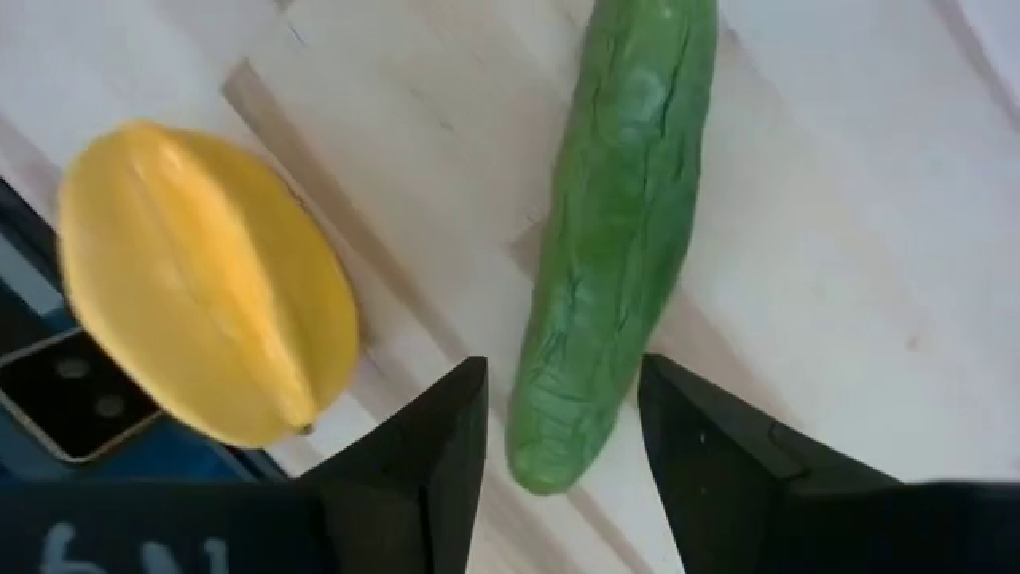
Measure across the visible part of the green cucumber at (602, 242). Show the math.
Real span ≈ 3.7 cm
Edge pixels: (545, 232), (685, 258)
Span in the image = √((685 − 545)² + (258 − 232)²) = 142 px
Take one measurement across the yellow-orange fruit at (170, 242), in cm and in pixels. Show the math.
Real span ≈ 9.5 cm
Edge pixels: (80, 152), (330, 402)
Span in the image = √((330 − 80)² + (402 − 152)²) = 354 px
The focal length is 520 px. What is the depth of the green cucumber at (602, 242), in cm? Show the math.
Depth = focal length × real span / span in the image = 520 × 3.7 / 142 = 13.5 cm
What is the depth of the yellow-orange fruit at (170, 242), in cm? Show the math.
Depth = focal length × real span / span in the image = 520 × 9.5 / 354 = 14.0 cm
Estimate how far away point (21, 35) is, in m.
0.184
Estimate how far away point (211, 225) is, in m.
0.140
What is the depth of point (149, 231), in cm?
14.2
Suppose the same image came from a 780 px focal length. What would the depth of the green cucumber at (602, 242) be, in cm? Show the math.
Depth = focal length × real span / span in the image = 780 × 3.7 / 142 = 20.3 cm
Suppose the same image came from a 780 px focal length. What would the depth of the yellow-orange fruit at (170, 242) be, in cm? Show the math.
Depth = focal length × real span / span in the image = 780 × 9.5 / 354 = 20.9 cm
